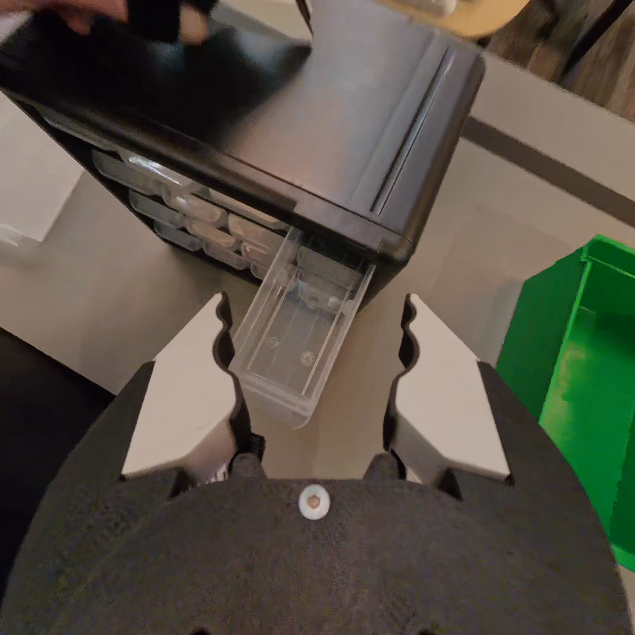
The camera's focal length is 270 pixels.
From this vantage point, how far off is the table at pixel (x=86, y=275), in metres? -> 0.341 m
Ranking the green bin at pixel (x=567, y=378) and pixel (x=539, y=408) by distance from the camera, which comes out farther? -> The green bin at pixel (x=567, y=378)
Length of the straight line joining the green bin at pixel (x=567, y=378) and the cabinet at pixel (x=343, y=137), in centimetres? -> 41.5 cm
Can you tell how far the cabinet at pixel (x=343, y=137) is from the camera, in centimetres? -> 15.1 cm
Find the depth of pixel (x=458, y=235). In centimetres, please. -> 38.5 cm
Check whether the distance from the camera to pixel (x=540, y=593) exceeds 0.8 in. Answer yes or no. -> Yes
